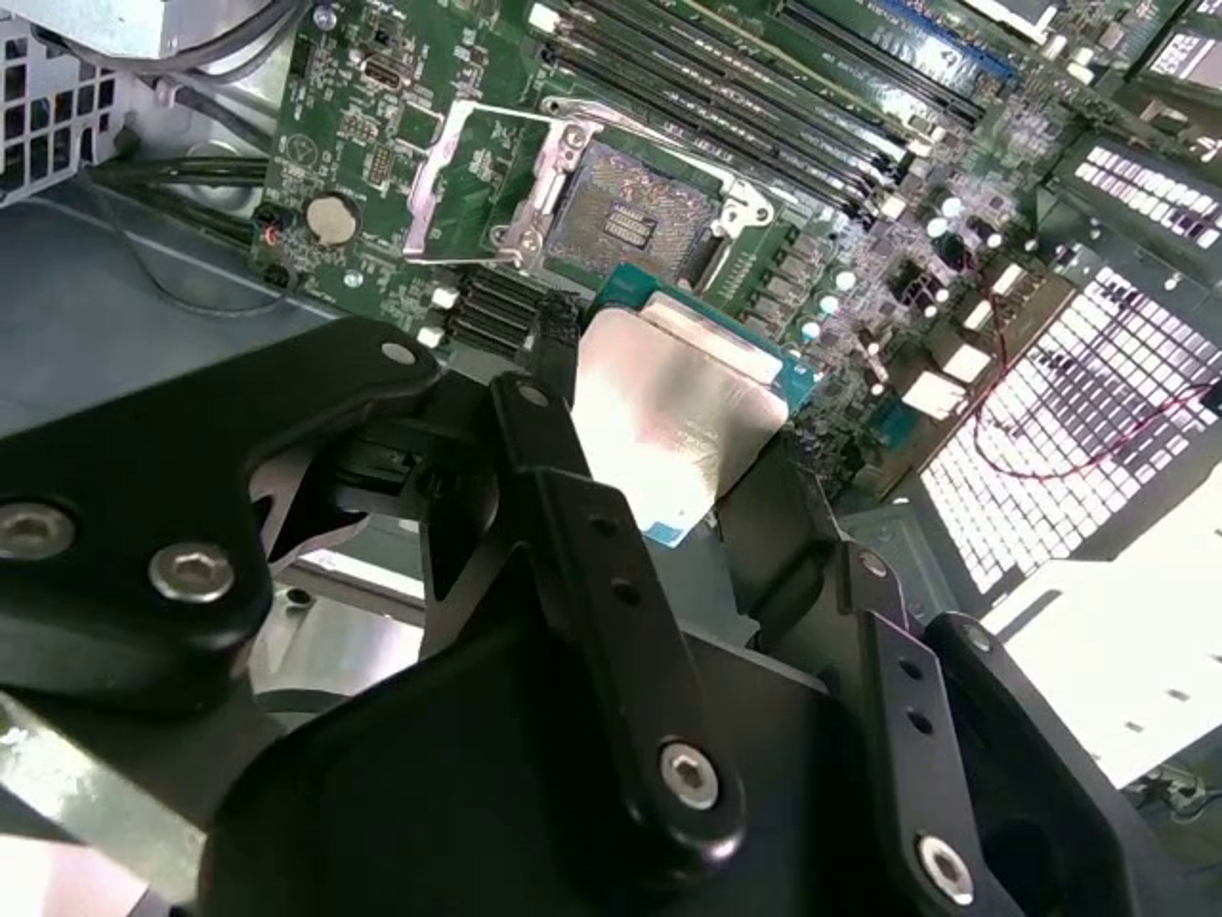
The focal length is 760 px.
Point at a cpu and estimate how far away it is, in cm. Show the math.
Pixel: (669, 430)
Opposite edges: (585, 331), (747, 468)
Size in pixels = sqrt((747 - 585)^2 + (468 - 331)^2) = 212 px
Real size ≈ 4.2 cm
Distance = focal length * real size / size in pixels = 760 * 4.2 / 212 = 15.1 cm
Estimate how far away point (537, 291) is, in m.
0.332
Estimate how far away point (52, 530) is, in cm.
6.1
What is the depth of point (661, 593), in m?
0.081
